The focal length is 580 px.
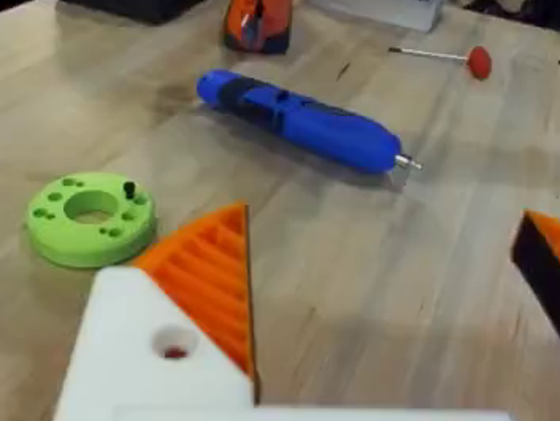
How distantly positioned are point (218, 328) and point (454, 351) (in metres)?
0.267

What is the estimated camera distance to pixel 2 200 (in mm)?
427

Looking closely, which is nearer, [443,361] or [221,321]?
[221,321]

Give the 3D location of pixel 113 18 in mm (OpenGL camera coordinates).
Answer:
(-215, 247, -731)

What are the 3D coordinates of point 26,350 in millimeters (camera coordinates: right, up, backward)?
(-147, -81, -329)

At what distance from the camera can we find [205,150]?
517 millimetres

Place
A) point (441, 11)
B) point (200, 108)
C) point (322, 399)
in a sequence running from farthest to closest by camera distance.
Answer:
point (441, 11)
point (200, 108)
point (322, 399)

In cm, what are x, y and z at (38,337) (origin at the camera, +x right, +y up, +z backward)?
(-14.3, -7.5, -33.7)

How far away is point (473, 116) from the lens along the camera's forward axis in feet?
2.074

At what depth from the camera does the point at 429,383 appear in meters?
0.350

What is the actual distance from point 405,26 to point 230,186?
472 millimetres

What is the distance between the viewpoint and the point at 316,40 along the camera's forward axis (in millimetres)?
751

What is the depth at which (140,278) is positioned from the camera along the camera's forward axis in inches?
5.90

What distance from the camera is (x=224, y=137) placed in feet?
1.765

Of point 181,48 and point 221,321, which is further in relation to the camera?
point 181,48

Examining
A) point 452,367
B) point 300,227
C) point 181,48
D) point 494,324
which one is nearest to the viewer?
point 452,367

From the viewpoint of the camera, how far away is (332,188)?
1.624ft

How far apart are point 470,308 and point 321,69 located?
14.68 inches

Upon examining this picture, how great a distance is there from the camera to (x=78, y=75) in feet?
1.969

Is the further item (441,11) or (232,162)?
(441,11)

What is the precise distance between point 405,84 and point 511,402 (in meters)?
0.420

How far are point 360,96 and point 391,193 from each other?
7.04 inches

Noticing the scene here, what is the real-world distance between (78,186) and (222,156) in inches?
5.47
